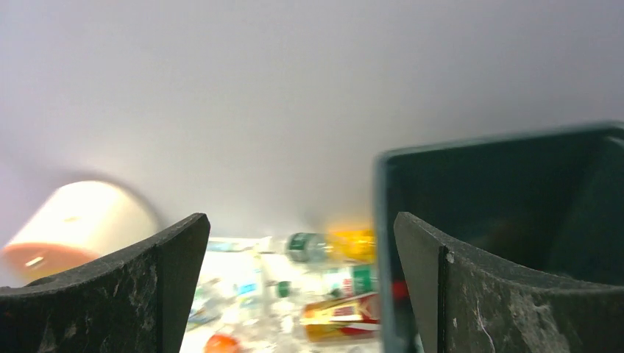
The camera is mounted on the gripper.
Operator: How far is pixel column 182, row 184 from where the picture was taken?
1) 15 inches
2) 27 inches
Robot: 2)
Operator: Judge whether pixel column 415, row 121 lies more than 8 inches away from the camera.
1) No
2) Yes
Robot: 2)
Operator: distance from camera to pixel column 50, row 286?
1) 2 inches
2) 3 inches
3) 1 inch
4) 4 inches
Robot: 2)
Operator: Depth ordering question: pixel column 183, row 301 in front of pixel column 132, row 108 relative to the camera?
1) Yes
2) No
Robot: 1)
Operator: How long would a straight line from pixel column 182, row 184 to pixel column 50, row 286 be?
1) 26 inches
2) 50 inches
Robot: 1)
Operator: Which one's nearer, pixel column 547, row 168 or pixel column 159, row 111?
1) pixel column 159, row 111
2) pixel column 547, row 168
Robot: 2)
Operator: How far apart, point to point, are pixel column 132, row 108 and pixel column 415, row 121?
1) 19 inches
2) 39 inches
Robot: 1)
